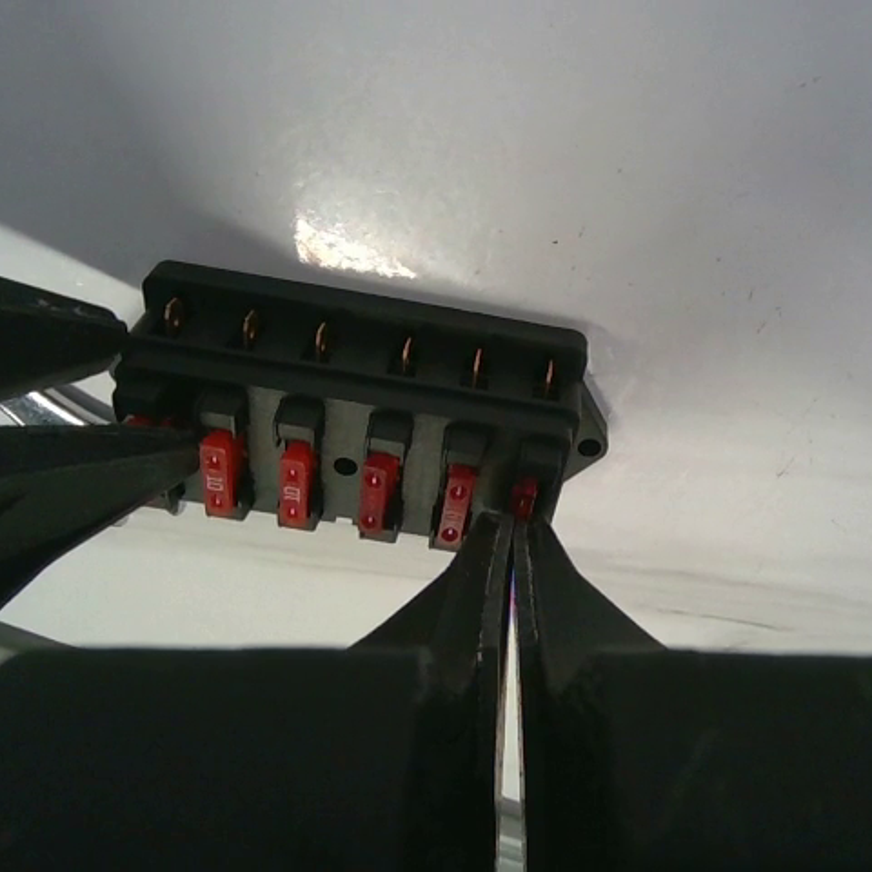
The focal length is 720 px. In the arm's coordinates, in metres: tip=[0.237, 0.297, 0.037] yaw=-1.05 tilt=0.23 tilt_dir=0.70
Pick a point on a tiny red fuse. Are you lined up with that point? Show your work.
Tiny red fuse: at (460, 476)
Going straight down, the gripper lands at: (507, 432)
Gap right in the picture ≈ -0.007 m
Gap up in the picture ≈ 0.013 m (measured in the arm's xy plane; from this camera angle, the point appears below the landing spot)
Picture right, in the arm's axes = (cos(yaw), sin(yaw)) = (cos(-1.05), sin(-1.05)) = (0.498, -0.867)
Picture up, in the arm's axes = (-sin(yaw), cos(yaw)) = (0.867, 0.498)
Move = gap right × picture right + gap up × picture up = -0.007 × (0.498, -0.867) + 0.013 × (0.867, 0.498) = (0.008, 0.013) m
Target = tip + move = (0.237, 0.297) + (0.008, 0.013) = (0.245, 0.310) m
Length of the move = √(0.008² + 0.013²) = 0.015 m
Lined up (within 0.02 m)? 0.015 < 0.02, so yes
